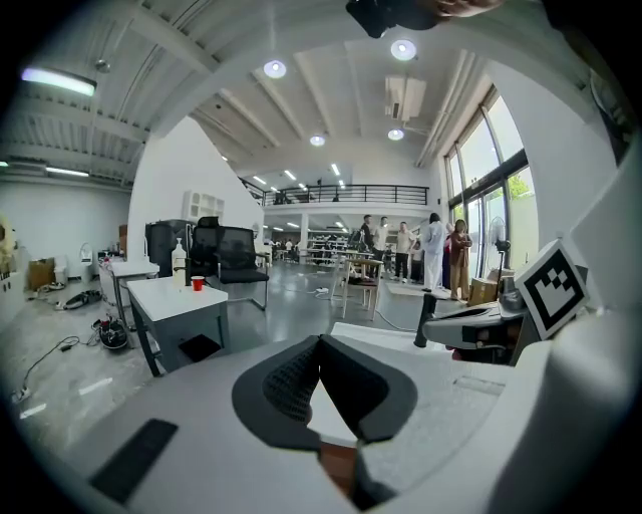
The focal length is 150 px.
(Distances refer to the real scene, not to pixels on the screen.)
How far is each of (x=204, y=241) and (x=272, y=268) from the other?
9.617 ft

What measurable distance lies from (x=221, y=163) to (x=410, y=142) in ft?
21.916

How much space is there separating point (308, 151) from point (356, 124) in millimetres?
2341

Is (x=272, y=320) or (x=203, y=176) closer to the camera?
(x=272, y=320)

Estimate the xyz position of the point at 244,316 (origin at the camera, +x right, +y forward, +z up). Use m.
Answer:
(-0.828, 1.481, -0.639)

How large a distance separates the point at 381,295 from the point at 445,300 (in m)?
1.292

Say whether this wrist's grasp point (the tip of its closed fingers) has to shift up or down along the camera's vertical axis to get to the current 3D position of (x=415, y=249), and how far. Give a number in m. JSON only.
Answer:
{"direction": "up", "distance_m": 0.277}

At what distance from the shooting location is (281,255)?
6626 millimetres

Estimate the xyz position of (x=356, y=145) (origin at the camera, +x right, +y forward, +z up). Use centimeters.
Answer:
(149.1, 539.8, 471.3)

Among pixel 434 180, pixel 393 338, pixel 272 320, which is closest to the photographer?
pixel 393 338

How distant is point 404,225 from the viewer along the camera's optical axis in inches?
145.27

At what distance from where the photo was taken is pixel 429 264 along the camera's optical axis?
286.2cm

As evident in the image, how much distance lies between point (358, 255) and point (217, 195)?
3573 mm

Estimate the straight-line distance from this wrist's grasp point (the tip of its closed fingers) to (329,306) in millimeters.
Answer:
1967

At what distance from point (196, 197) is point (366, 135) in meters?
6.400

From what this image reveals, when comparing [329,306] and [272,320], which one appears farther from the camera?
[329,306]

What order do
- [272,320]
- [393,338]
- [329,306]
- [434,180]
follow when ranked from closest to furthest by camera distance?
[393,338] → [272,320] → [329,306] → [434,180]

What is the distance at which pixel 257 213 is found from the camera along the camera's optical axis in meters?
4.738

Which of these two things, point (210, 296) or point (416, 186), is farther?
point (416, 186)

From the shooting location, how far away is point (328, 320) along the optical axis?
5.204 ft

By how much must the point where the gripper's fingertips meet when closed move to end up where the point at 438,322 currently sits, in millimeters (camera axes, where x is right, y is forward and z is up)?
(134, 37, -25)

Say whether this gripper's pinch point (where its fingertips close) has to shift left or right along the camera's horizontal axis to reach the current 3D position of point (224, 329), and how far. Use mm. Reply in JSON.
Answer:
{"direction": "left", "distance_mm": 559}

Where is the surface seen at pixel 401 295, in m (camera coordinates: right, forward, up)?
(1.534, 2.639, -0.720)

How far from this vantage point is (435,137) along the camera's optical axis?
3319 mm

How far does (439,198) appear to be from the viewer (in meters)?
4.149

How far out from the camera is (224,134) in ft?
16.143

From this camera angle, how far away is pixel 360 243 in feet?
7.679
